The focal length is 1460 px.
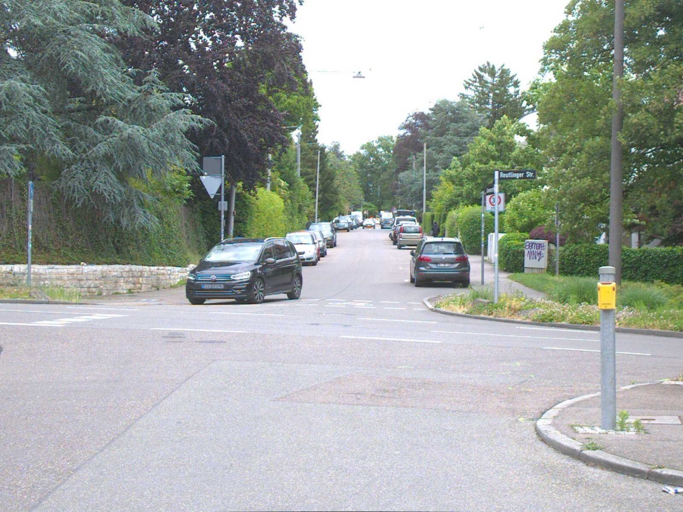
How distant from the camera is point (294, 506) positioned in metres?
8.10

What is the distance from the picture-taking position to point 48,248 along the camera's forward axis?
132 feet

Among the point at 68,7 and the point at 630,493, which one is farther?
the point at 68,7

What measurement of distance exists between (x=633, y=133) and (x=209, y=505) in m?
32.0

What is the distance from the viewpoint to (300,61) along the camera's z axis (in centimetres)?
5864

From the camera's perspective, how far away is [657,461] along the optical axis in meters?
9.47

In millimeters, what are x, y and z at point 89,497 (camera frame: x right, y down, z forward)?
(-1428, 1359, 8275)

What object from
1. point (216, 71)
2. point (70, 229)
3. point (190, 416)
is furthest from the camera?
point (216, 71)

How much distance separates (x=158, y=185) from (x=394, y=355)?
3203cm

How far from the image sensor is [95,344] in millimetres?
19601

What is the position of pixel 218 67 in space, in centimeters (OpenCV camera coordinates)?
(-466, -711, 5535)

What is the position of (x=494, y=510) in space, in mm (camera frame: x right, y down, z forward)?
(836, 1377, 7985)

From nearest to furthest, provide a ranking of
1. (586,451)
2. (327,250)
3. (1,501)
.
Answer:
1. (1,501)
2. (586,451)
3. (327,250)

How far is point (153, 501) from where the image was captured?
26.8ft

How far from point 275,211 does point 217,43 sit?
524 inches

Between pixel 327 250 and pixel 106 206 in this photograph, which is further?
pixel 327 250

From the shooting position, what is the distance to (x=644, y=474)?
9.11 meters

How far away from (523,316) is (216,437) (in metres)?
19.5

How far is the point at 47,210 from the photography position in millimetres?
40410

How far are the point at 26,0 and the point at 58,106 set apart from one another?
3048 mm

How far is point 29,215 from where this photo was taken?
39936 mm

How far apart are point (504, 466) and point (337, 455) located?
3.73 feet
